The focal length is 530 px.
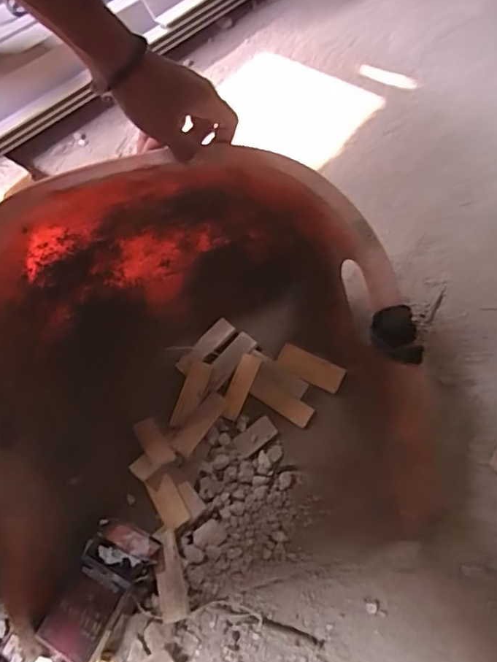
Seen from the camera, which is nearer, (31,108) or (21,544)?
(21,544)

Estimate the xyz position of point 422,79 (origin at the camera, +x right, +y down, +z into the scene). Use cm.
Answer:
(26.7, -38.6, 80.1)

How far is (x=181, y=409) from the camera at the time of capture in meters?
0.544

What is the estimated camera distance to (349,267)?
63.9 cm

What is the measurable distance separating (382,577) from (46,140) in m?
0.675

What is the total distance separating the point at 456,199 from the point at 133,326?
1.460ft

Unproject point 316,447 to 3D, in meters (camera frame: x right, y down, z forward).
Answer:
(0.066, 0.113, 0.530)

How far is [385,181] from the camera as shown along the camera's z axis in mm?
708

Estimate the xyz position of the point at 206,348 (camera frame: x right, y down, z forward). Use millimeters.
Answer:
(-45, 18, 568)

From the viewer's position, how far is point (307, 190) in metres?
0.497

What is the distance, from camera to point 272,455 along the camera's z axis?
20.85 inches

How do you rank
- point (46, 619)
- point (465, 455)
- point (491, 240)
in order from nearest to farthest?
point (46, 619) < point (465, 455) < point (491, 240)

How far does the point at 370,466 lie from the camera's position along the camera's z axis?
0.512 m

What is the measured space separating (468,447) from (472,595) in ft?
0.428

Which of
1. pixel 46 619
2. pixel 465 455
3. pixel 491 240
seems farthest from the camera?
pixel 491 240

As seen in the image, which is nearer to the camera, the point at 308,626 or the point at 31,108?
the point at 308,626

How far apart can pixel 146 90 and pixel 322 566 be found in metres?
0.436

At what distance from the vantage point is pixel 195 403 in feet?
1.802

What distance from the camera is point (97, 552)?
0.465 m

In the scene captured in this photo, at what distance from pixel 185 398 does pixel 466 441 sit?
0.285 metres

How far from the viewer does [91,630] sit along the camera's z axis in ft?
1.419

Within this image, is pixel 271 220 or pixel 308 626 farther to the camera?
pixel 271 220

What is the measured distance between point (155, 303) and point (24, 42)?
1.634 ft
